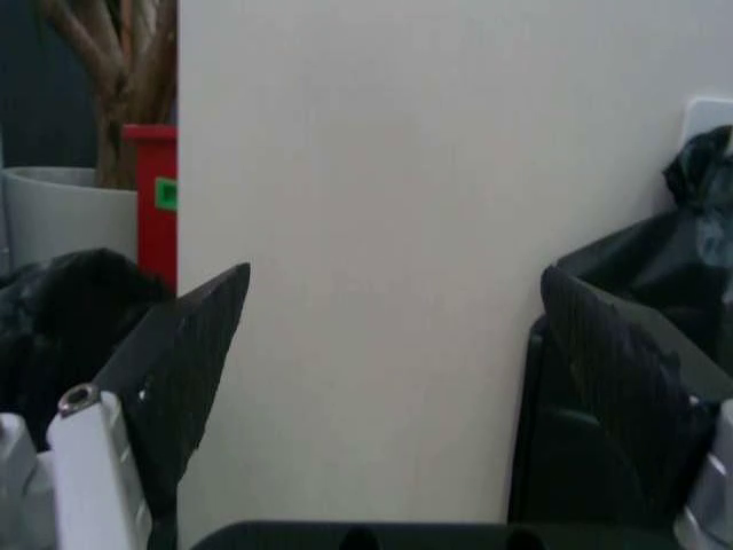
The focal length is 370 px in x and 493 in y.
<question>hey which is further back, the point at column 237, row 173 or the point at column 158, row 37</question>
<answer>the point at column 158, row 37</answer>
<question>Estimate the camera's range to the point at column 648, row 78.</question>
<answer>about 39.1cm</answer>
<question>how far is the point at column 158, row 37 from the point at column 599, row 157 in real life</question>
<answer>about 82.1cm</answer>
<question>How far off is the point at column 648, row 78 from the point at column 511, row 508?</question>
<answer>about 39.2cm</answer>
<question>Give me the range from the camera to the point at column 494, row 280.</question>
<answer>about 43.9cm</answer>
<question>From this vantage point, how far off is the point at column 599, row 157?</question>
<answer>about 40.7cm</answer>
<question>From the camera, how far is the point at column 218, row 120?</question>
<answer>about 45.2cm</answer>
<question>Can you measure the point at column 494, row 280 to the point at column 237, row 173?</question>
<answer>about 32.8cm</answer>
